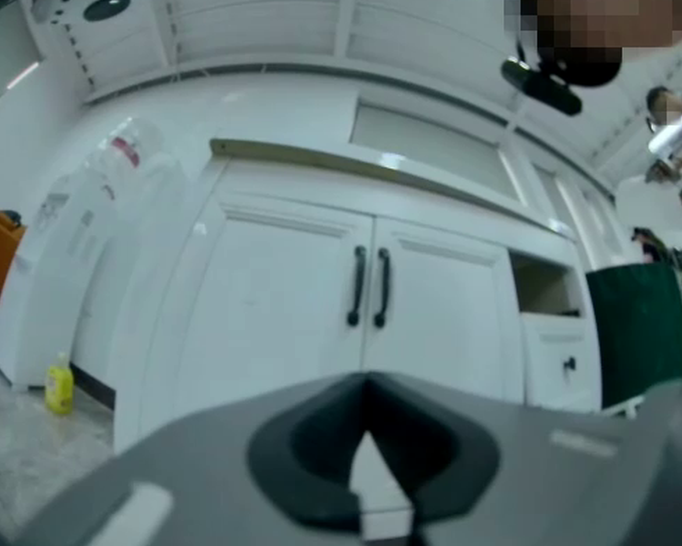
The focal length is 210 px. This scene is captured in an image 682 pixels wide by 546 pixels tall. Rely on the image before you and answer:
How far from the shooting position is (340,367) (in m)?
0.257

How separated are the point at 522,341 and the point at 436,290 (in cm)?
19.5

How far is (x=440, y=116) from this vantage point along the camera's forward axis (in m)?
1.664

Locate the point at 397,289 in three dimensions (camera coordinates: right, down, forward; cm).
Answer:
(8.4, 2.4, 30.5)

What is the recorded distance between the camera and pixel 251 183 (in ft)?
1.150

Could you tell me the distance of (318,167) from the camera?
380mm

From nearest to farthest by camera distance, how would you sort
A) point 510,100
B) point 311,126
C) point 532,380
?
point 532,380
point 311,126
point 510,100

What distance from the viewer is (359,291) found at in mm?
288

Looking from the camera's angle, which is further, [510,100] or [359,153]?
[510,100]

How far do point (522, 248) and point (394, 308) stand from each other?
35.4 cm

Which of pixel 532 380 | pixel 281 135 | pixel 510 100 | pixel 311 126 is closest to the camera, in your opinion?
pixel 532 380

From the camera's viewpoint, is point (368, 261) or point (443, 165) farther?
point (443, 165)

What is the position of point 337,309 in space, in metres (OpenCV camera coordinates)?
(-0.005, 0.051, 0.285)

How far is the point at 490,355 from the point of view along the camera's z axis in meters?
0.277

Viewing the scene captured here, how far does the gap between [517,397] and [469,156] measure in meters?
2.061

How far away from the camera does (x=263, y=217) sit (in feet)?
1.073

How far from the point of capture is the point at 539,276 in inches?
19.23

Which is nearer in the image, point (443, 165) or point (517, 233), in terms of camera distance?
point (517, 233)

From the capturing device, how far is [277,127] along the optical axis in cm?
119.3

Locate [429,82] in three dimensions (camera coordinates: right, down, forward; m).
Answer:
(0.797, -1.823, 1.464)

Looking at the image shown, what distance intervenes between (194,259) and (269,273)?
12.1cm

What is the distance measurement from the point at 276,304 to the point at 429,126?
88.74 inches

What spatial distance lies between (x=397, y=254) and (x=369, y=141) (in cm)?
151.5
